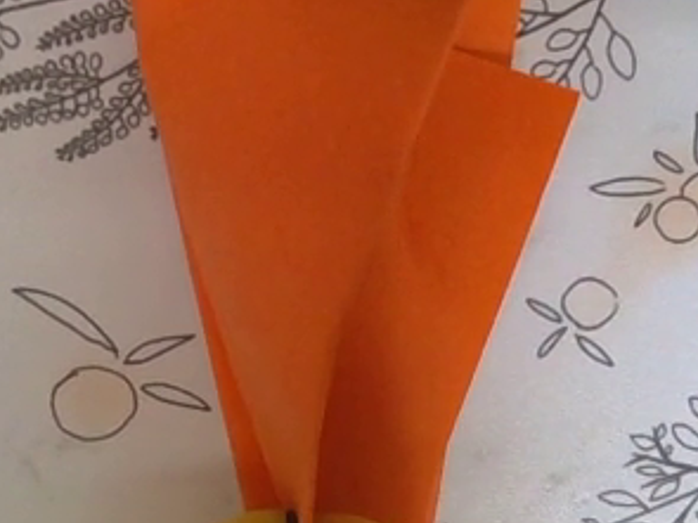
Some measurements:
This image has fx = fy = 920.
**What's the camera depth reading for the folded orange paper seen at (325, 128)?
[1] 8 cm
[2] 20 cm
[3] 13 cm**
1

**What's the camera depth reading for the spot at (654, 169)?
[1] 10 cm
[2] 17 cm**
1

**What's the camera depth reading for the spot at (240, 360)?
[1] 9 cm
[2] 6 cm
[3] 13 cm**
1

